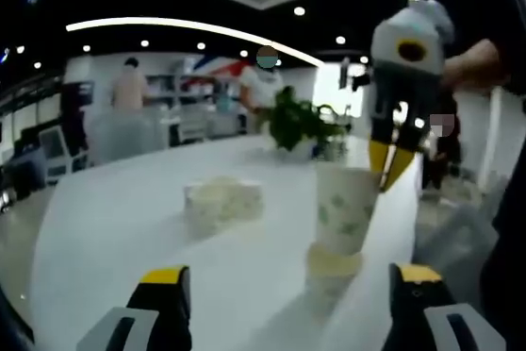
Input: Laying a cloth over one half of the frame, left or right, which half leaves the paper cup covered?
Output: right
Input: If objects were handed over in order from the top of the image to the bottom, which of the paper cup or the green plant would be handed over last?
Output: the paper cup
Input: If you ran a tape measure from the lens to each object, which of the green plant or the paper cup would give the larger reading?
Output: the green plant
